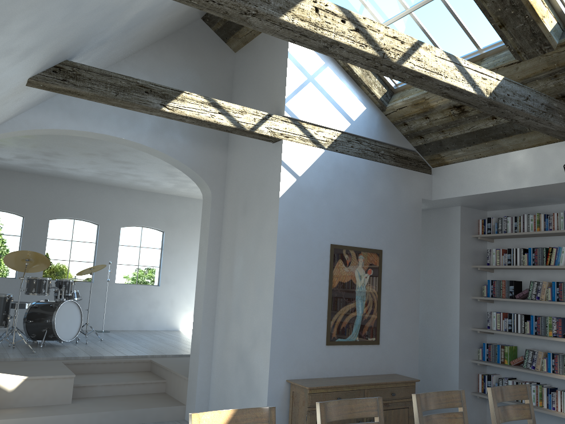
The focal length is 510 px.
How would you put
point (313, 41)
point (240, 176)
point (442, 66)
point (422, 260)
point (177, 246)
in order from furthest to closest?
point (177, 246)
point (422, 260)
point (240, 176)
point (442, 66)
point (313, 41)

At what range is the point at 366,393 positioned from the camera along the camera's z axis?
5.04 metres

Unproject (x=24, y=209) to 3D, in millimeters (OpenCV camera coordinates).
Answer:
(-4909, -49, 9616)

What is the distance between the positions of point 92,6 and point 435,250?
518 cm

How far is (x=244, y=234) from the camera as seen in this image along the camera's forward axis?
5608mm

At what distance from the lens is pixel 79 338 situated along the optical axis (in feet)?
27.8

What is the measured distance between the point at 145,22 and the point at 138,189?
6.64 metres

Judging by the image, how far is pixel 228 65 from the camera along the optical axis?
637cm

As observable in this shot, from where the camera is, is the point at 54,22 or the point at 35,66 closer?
the point at 54,22

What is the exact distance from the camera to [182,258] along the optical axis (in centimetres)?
1123

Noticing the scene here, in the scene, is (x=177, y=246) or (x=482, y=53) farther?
(x=177, y=246)

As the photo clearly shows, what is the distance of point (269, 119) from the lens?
512 centimetres

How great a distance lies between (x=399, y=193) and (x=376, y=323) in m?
1.53

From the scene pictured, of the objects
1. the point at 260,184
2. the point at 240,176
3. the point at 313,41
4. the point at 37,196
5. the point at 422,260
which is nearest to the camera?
the point at 313,41

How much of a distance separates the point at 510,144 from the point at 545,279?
1.82 m

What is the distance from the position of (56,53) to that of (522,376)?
238 inches

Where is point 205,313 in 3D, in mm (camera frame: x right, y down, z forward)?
(-900, 1184, 5901)

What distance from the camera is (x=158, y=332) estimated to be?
10352 millimetres

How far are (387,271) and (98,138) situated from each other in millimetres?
3580

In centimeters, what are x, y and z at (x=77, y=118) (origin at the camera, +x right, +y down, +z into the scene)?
(-215, -98, 532)

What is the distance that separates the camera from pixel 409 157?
6165 mm

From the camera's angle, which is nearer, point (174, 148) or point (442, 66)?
point (442, 66)

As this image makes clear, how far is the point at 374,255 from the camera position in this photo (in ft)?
18.7
